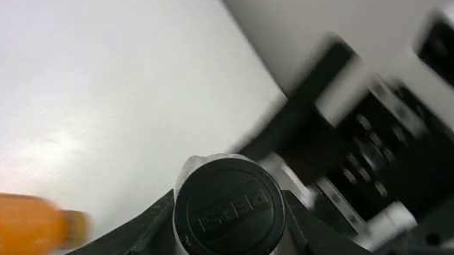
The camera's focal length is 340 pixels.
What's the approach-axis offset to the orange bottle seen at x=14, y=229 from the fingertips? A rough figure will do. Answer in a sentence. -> To be level with the orange bottle seen at x=14, y=229, the gripper must still advance 5 cm.
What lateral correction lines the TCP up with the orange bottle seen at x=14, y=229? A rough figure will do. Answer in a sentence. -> The lateral offset of the orange bottle seen at x=14, y=229 from the gripper fingertips is 18 cm to the left.
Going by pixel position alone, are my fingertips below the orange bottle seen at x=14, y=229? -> No.
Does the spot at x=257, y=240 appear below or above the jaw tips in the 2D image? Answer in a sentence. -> In the 2D image, the spot at x=257, y=240 is below the jaw tips.
